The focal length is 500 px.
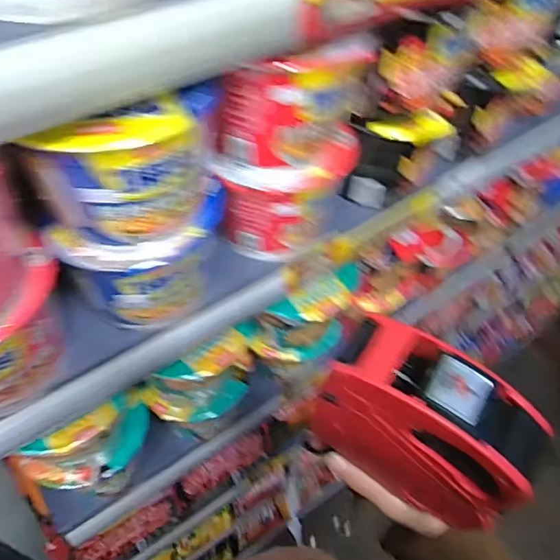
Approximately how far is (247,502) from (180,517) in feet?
0.820

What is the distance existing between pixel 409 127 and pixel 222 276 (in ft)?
0.768

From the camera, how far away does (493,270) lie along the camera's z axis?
1.105m

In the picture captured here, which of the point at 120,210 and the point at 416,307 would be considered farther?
the point at 416,307

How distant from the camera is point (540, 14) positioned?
504 mm

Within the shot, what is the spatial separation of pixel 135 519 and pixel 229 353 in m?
0.406

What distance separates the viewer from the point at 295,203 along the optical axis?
458mm

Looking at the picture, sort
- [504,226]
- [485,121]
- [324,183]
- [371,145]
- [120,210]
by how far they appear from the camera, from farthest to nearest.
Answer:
[504,226], [485,121], [371,145], [324,183], [120,210]

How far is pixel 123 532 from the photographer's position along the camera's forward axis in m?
0.769

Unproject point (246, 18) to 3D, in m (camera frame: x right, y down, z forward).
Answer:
(-0.020, -0.155, 0.303)

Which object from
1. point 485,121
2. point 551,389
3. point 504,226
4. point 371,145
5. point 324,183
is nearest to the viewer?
point 324,183

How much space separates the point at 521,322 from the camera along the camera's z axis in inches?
59.40

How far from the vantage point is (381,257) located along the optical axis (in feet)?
2.151

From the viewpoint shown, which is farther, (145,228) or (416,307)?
(416,307)

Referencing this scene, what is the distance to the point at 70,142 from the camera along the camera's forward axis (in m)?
0.292

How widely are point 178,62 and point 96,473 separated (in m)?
0.455

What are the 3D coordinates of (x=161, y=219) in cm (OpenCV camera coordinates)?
(-8.3, -4.2, 35.2)

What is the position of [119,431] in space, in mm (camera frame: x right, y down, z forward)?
(-187, 176, 576)

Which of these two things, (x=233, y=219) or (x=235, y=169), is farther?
(x=233, y=219)

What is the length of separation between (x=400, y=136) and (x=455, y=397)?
30.9cm

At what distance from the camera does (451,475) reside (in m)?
0.282

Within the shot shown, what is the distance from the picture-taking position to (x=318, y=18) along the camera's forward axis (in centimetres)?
32.1

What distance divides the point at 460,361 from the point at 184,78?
0.228 metres
